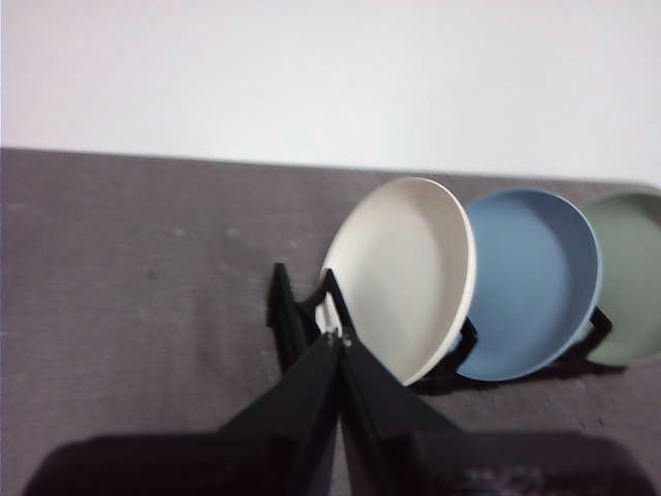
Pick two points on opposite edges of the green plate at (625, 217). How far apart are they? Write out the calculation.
Physical size ≈ 19.4 cm
Opposite edges: (621, 191), (621, 364)
Size in pixels = 364 − 191 = 173 px
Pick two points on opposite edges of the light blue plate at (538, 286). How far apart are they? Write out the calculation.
Physical size ≈ 18.3 cm
Opposite edges: (527, 373), (536, 189)
Size in pixels = √((536 − 527)² + (373 − 189)²) = 184 px
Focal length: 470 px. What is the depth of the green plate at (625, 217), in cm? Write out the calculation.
Distance from the camera = focal length × physical size ÷ size in pixels = 470 × 19.4 ÷ 173 = 52.7 cm
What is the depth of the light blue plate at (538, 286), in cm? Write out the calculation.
Distance from the camera = focal length × physical size ÷ size in pixels = 470 × 18.3 ÷ 184 = 46.7 cm
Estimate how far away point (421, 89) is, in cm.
77.4
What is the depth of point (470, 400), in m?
0.474
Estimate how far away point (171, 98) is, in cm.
68.5
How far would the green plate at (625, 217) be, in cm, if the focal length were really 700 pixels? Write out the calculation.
Distance from the camera = focal length × physical size ÷ size in pixels = 700 × 19.4 ÷ 173 = 78.5 cm
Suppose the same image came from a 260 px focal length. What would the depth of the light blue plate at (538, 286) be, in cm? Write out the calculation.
Distance from the camera = focal length × physical size ÷ size in pixels = 260 × 18.3 ÷ 184 = 25.9 cm
